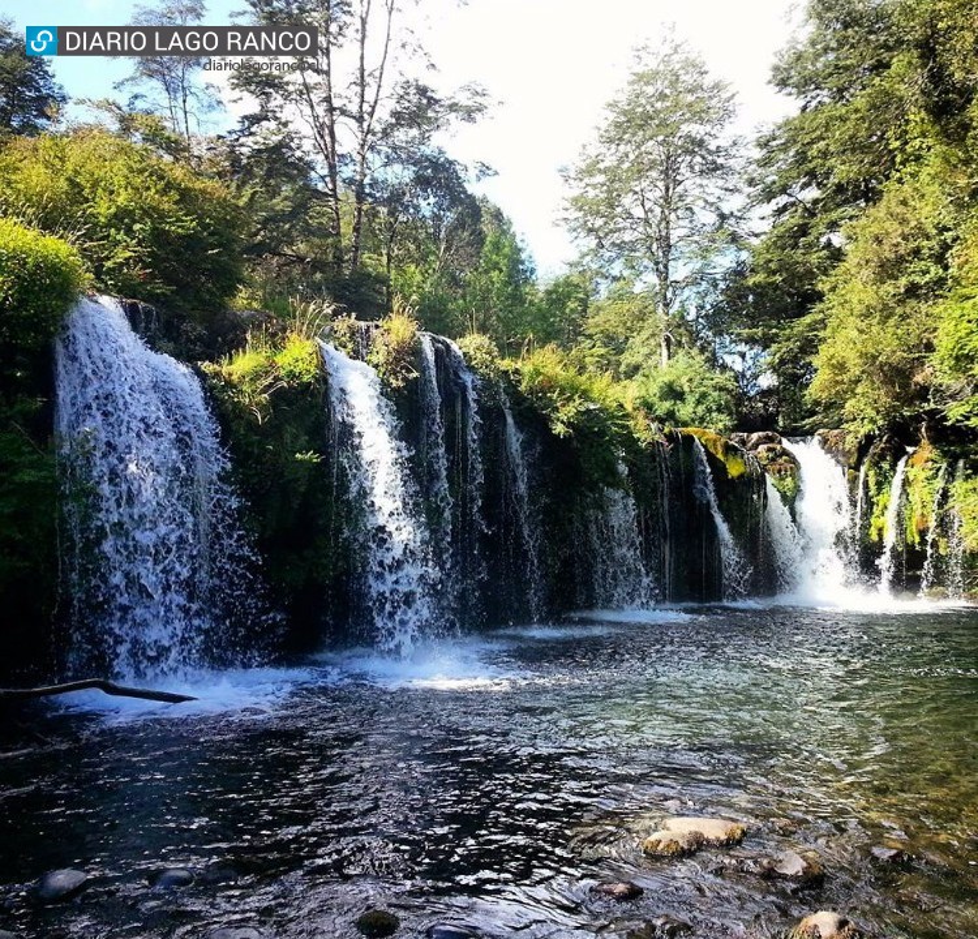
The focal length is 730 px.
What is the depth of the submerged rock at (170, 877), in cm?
381.7
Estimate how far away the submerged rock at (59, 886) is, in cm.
368.9
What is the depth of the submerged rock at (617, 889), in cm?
371.9
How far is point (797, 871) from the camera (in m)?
3.914
